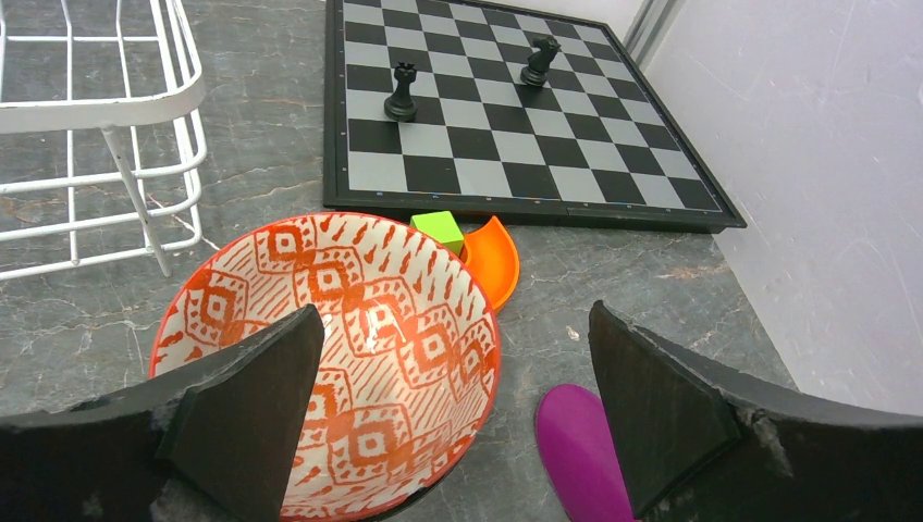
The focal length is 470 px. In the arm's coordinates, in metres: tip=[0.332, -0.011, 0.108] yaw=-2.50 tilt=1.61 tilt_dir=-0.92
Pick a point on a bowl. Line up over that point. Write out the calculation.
Bowl: at (370, 326)
Where the gripper would land: (421, 396)
Error right in the image ~ -0.024 m
Error up in the image ~ 0.033 m
Image right, in the arm's axes = (cos(yaw), sin(yaw)) = (cos(-2.50), sin(-2.50)) = (-0.801, -0.598)
Image up, in the arm's axes = (-sin(yaw), cos(yaw)) = (0.598, -0.801)
Move = error right * image right + error up * image up = -0.024 * (-0.801, -0.598) + 0.033 * (0.598, -0.801) = (0.039, -0.012) m
Goal = tip + move = (0.332, -0.011) + (0.039, -0.012) = (0.371, -0.023) m
Length of the move = sqrt(0.039**2 + (-0.012)**2) = 0.041 m
Already lined up (within 0.02 m)? 0.041 >= 0.02, so no
